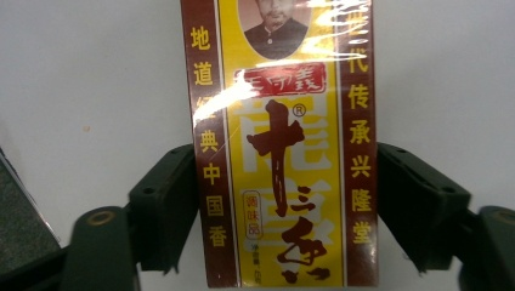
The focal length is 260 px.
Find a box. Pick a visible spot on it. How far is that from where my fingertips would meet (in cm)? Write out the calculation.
Where the fingertips would meet: pixel (281, 160), depth ≈ 11.2 cm
Box: pixel (279, 57), depth ≈ 7.1 cm
Forward = object depth - fingertip depth = 7.1 - 11.2 = -4.1 cm
Right of the fingertips ≈ -0.4 cm
Down from the fingertips ≈ -3.0 cm
Total distance = √(forward² + right² + down²) = √((-4.1)² + (-0.4)² + (-3.0)²) = 5.1 cm
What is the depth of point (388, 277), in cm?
10.9
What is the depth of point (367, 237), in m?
0.075
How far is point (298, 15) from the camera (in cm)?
7.0
